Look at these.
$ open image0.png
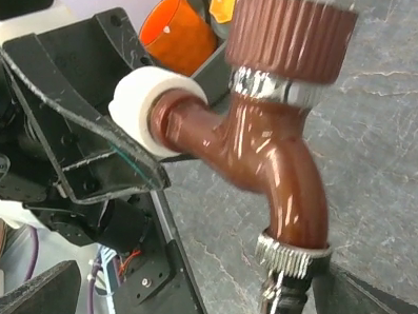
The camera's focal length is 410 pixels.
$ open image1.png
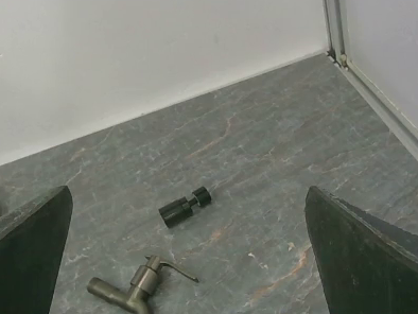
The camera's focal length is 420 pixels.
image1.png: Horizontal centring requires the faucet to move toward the right.
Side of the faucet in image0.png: right.
